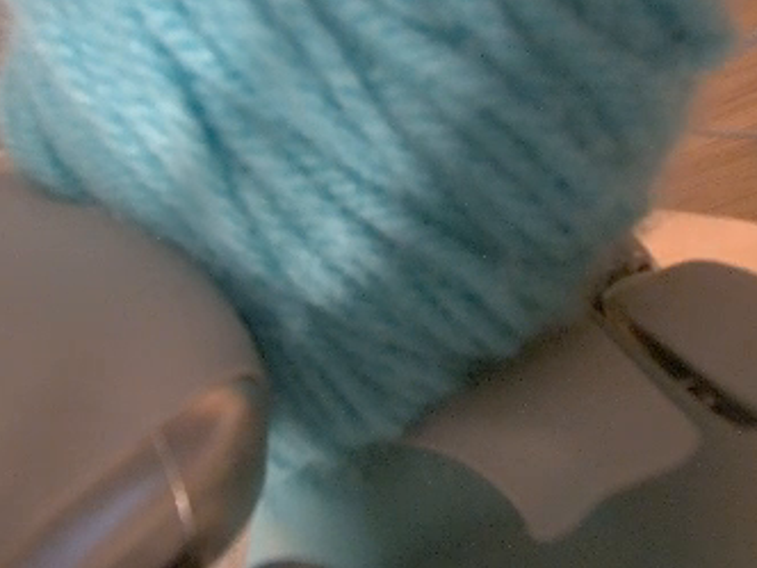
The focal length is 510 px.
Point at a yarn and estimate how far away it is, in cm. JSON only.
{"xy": [372, 28], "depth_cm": 5.5}
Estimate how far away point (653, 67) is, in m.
0.062
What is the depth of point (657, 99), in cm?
6.3
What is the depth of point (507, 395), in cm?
6.0
